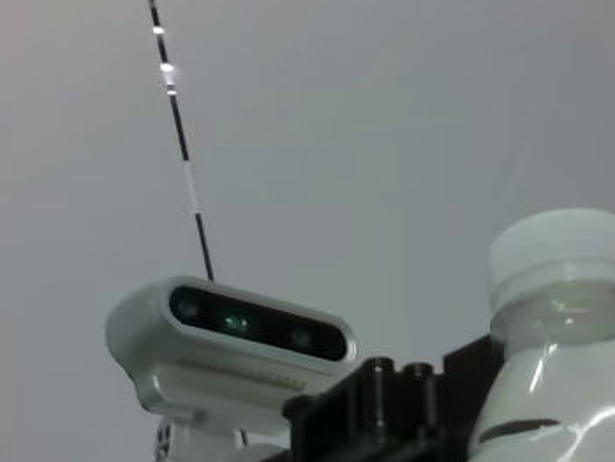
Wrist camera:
> Estimate the camera's range to point (369, 62). Measure in m. Roughly is fine.
0.82
> Quick check: how far is point (92, 78) from point (117, 20)? Measure in m. Roughly is fine.
0.05
> Please tell me the depth of point (312, 216) as seen from the camera. Measure in m. Roughly is fine.
0.81
